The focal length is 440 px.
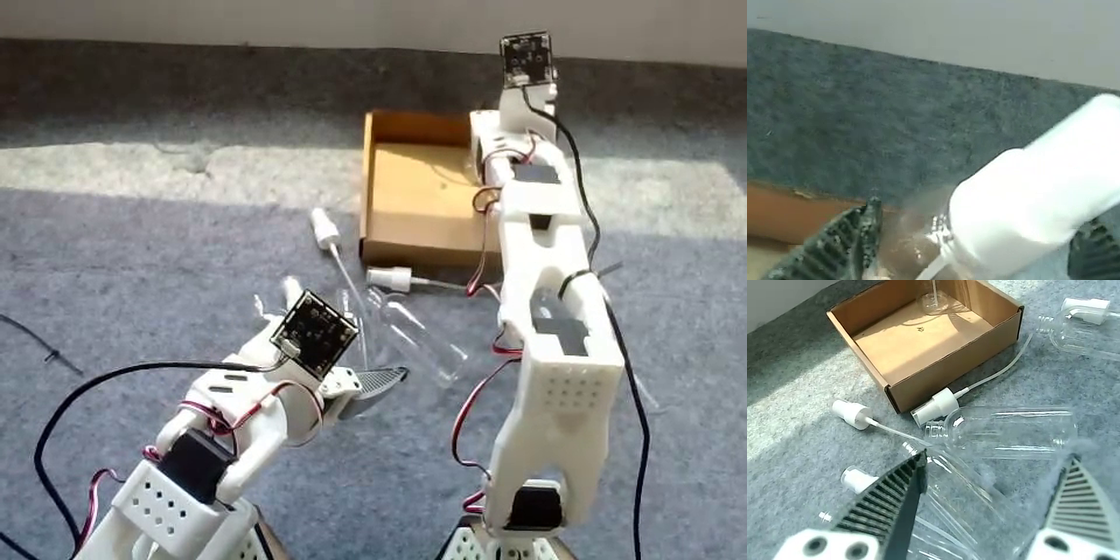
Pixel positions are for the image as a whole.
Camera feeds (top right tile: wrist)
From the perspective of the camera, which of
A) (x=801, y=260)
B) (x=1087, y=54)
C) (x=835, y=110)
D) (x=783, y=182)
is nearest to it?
(x=801, y=260)

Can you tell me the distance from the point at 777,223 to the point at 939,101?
0.393 feet

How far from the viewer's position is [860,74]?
26.5 cm

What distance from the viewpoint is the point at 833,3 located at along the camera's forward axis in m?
0.253

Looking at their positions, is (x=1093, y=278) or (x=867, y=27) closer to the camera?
(x=1093, y=278)

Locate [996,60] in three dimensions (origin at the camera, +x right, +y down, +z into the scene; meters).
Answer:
(0.040, -0.051, 0.279)

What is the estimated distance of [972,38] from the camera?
266mm

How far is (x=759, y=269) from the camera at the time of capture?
18.8cm

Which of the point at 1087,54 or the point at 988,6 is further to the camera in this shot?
the point at 1087,54

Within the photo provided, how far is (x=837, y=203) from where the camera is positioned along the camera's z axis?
0.563 ft

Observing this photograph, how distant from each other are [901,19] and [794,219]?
13.6 cm

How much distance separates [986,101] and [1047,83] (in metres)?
0.047

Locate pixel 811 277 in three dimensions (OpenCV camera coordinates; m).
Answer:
(-0.026, 0.029, 0.093)

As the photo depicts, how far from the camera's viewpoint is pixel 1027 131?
0.852 feet

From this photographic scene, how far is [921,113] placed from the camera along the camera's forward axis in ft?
0.836

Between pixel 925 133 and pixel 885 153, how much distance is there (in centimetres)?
2.7

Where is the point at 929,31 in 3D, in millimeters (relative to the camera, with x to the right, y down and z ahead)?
(-2, -66, 264)

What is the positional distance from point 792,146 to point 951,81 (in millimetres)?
105

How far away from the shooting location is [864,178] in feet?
0.735

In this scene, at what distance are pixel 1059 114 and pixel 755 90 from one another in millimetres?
180

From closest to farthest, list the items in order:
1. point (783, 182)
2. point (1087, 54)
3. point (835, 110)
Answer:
point (783, 182) → point (835, 110) → point (1087, 54)

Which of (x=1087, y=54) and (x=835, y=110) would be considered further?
(x=1087, y=54)

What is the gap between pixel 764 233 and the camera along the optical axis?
0.190m
